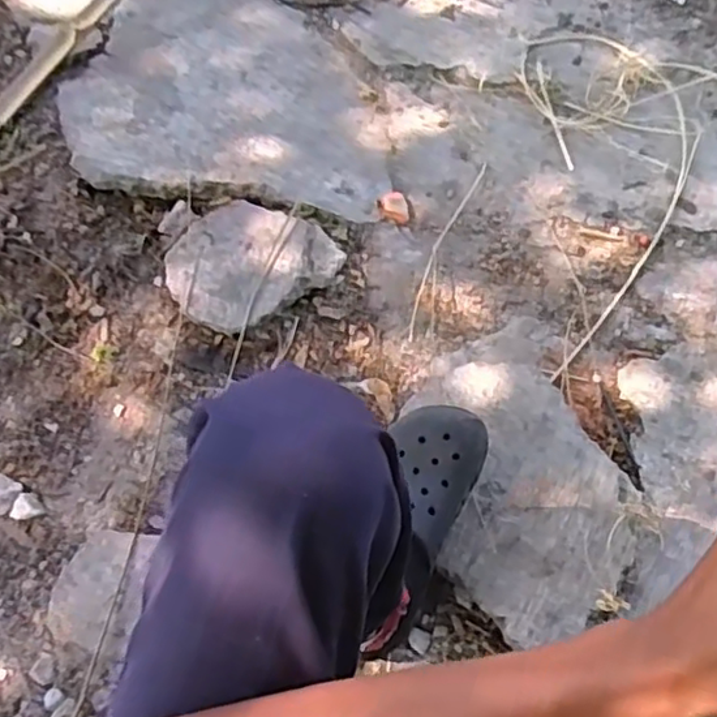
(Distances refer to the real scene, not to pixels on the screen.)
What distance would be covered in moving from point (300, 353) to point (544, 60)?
0.655m

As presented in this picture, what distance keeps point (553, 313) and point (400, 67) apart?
520 millimetres

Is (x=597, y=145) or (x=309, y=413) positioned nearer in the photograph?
(x=309, y=413)

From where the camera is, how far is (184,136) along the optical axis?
1196 mm

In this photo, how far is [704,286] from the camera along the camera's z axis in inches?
41.94

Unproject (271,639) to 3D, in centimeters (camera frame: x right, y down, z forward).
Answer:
(-4.3, 14.3, 38.2)

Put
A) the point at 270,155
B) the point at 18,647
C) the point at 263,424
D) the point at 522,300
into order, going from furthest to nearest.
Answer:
the point at 270,155, the point at 522,300, the point at 18,647, the point at 263,424

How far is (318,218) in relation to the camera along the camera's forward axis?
3.726 ft

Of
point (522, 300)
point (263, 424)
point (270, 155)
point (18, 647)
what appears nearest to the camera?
point (263, 424)

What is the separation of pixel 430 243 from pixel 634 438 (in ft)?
1.316

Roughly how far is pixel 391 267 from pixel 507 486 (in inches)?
14.79

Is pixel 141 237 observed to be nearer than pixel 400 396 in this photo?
No

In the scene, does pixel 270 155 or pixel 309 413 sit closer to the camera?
pixel 309 413

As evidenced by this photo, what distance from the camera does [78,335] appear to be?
109.8cm

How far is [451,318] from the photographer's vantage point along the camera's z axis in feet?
3.484

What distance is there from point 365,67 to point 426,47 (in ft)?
0.355

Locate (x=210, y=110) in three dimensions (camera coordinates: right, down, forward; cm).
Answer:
(-21.8, -37.0, 123.1)

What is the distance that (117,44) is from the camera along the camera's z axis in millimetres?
1270

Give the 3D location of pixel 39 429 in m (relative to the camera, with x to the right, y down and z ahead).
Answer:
(-0.415, 0.099, 1.049)

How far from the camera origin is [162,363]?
104.8 cm

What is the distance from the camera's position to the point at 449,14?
135.0 centimetres

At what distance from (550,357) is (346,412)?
67.1 centimetres

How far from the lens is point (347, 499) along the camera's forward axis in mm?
380
